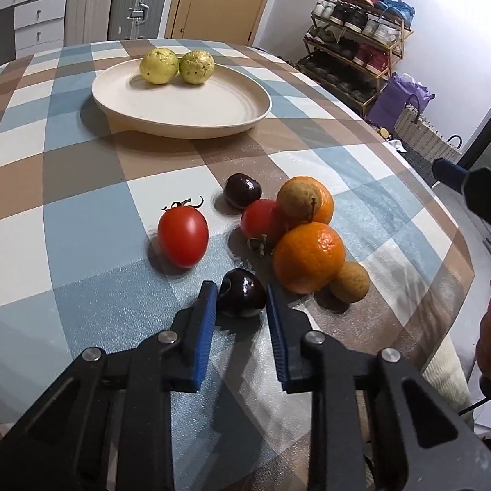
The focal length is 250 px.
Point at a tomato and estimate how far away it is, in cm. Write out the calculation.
Location: (182, 231)
Edges: (182, 205), (182, 267)
Size in pixels = 267 − 205 = 62 px
Real size ≈ 3.8 cm
Depth = focal length × real size ÷ size in pixels = 250 × 3.8 ÷ 62 = 15.3 cm
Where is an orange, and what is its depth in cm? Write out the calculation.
Location: (308, 257)
Edges: (276, 277), (340, 238)
Size in pixels = √((340 − 276)² + (277 − 238)²) = 75 px
Real size ≈ 4.7 cm
Depth = focal length × real size ÷ size in pixels = 250 × 4.7 ÷ 75 = 15.7 cm
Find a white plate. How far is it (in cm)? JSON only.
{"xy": [228, 104], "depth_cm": 31.3}
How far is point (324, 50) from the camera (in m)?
1.58
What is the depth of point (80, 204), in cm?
16.5
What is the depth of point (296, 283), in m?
0.15
